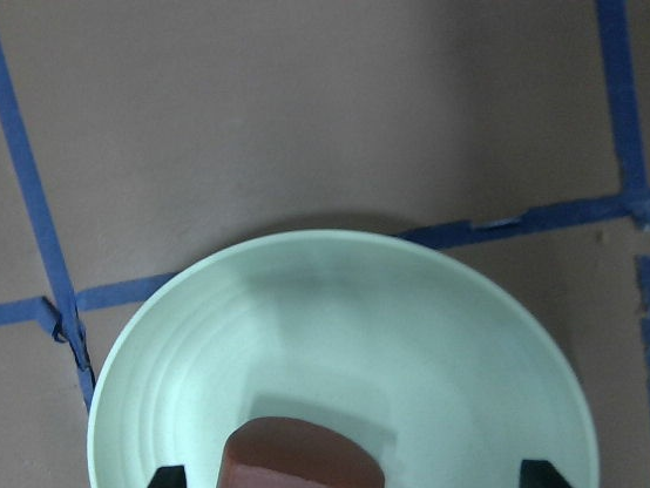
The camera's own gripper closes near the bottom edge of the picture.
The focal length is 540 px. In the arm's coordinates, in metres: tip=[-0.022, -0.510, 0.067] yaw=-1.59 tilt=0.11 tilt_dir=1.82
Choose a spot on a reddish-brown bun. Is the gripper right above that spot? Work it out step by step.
Reddish-brown bun: at (300, 486)
Where the gripper would land: (355, 397)
Gap right in the picture: about -0.018 m
Gap up in the picture: about -0.016 m
Picture right, in the arm's axes = (cos(yaw), sin(yaw)) = (cos(-1.59), sin(-1.59)) = (-0.019, -1.000)
Picture up, in the arm's axes = (-sin(yaw), cos(yaw)) = (1.000, -0.019)
Move = gap right * picture right + gap up * picture up = -0.018 * (-0.019, -1.000) + (-0.016) * (1.000, -0.019) = (-0.016, 0.018) m
Goal = tip + move = (-0.022, -0.510) + (-0.016, 0.018) = (-0.038, -0.492) m
Distance to move = sqrt((-0.016)^2 + 0.018^2) = 0.024 m
Lined up (within 0.02 m)? 0.024 >= 0.02, so no
